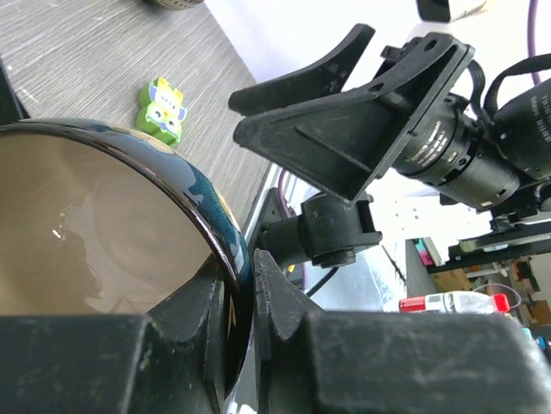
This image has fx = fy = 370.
distance camera to the point at (279, 129) = 20.9 cm
the point at (253, 84) z distance from camera = 63.7 cm
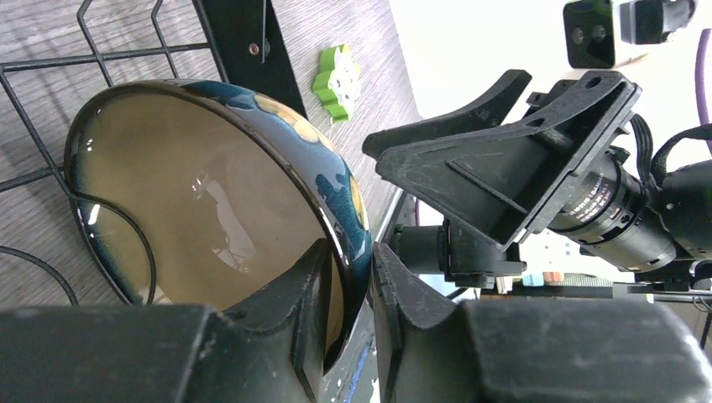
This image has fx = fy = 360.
distance camera to the point at (520, 182) = 18.8 cm
the point at (418, 299) z distance from camera = 8.4 cm
